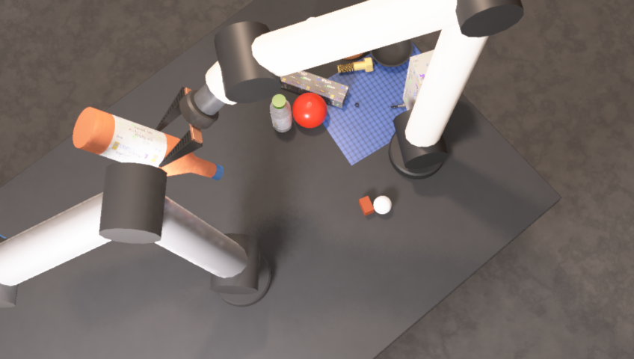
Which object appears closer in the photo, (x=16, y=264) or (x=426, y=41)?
(x=16, y=264)

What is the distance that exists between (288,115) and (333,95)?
12.7 cm

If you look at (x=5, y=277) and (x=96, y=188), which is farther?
(x=96, y=188)

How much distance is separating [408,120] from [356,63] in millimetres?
245

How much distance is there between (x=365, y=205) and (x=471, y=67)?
0.524m

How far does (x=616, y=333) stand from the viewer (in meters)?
2.806

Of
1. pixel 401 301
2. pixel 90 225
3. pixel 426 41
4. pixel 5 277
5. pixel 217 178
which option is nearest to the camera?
pixel 90 225

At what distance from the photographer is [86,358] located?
6.263 feet

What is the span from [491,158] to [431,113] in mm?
366

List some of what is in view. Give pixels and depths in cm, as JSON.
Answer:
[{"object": "block", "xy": [366, 206], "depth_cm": 197.2}]

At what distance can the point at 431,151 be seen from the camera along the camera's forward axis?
6.165 feet

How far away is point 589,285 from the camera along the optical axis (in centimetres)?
285.3

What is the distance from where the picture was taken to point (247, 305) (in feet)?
6.302

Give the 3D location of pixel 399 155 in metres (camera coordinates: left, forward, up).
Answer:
(-0.185, 1.996, 0.054)

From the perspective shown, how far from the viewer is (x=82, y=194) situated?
2020 millimetres

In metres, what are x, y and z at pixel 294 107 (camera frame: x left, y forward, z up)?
(0.051, 2.014, 0.163)

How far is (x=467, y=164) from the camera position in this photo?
202.3 cm

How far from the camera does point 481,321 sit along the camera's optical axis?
282.5 centimetres
